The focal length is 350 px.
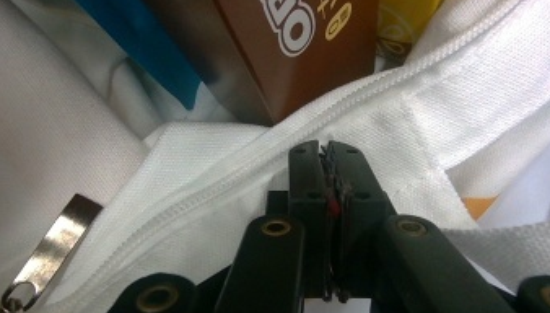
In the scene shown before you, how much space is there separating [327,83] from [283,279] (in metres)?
0.076

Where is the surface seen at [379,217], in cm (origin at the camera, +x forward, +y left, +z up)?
(7.2, -2.2, -1.3)

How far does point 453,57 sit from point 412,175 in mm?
32

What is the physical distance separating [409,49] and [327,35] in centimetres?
5.0

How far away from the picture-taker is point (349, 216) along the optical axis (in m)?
0.072

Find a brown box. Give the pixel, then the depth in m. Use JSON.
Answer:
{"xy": [295, 31], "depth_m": 0.089}

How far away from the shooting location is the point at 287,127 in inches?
3.56

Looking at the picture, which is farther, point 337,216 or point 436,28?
point 436,28

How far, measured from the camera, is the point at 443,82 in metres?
0.092

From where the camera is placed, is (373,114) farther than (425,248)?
Yes

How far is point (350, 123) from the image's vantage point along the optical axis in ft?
0.292

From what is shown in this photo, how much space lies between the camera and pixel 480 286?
54 millimetres

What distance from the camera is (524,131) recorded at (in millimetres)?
124

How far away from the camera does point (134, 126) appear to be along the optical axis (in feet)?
0.470

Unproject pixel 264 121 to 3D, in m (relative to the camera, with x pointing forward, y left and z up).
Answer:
(0.101, 0.003, 0.010)

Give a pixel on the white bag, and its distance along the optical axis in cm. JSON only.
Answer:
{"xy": [466, 105], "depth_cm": 9.4}

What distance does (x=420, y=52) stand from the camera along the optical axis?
10.0 cm

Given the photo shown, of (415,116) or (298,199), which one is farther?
(415,116)
